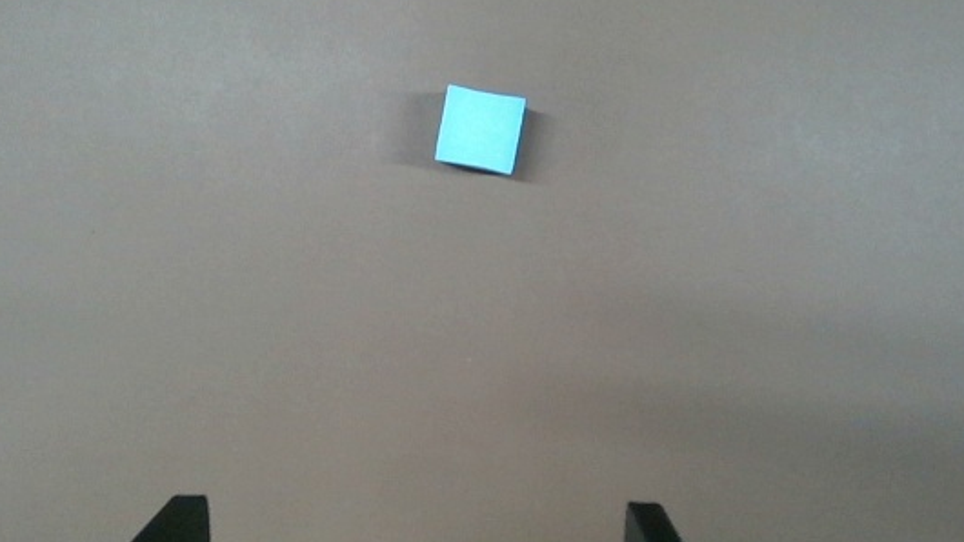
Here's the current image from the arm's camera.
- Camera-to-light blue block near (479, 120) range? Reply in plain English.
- About 550 millimeters from the camera.
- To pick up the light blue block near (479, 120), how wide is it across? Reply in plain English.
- Around 63 millimeters, I'd say.
